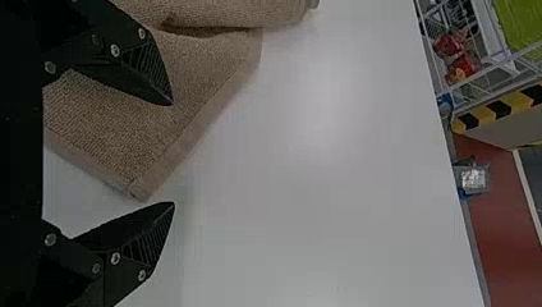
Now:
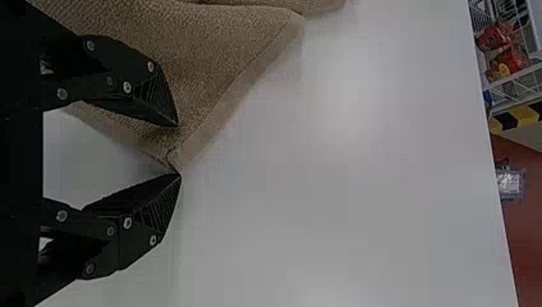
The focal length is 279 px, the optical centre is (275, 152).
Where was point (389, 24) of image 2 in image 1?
[346, 35]
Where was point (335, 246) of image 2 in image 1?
[308, 239]
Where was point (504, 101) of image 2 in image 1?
[463, 103]
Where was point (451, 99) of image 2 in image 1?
[408, 100]
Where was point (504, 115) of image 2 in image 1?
[466, 116]
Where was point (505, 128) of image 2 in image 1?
[469, 127]
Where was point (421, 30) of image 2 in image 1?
[376, 39]
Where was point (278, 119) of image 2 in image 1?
[247, 125]
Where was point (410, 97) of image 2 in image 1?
[370, 100]
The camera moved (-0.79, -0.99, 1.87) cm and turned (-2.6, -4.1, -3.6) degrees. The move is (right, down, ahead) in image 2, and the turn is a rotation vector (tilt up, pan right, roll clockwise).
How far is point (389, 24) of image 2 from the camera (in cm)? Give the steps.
Match in image 1: (346, 35)
Lens distortion: small
Without the rotation = (346, 35) rotated by (2.6, 4.1, 3.6) degrees = (377, 23)
Disparity in x = 377 − 389 = -12 px
Pixels from centre = 377 − 275 = 102 px
Depth = (focal length × move right − pixels from centre × move ahead) ÷ disparity = (279 × (-0.79) − 102 × 1.87) ÷ (-12) = (-220.41 − 190.74) ÷ (-12) = -411.15 ÷ (-12) = 34.3 cm
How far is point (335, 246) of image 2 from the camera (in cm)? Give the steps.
Match in image 1: (308, 239)
Lens distortion: small
Without the rotation = (308, 239) rotated by (2.6, 4.1, 3.6) degrees = (323, 229)
Disparity in y = 229 − 246 = -17 px
Pixels from centre = 229 − 152 = 77 px
Depth = (focal length × move down − pixels from centre × move ahead) ÷ disparity = (279 × (-0.99) − 77 × 1.87) ÷ (-17) = (-276.21 − 143.99) ÷ (-17) = -420.2 ÷ (-17) = 24.7 cm
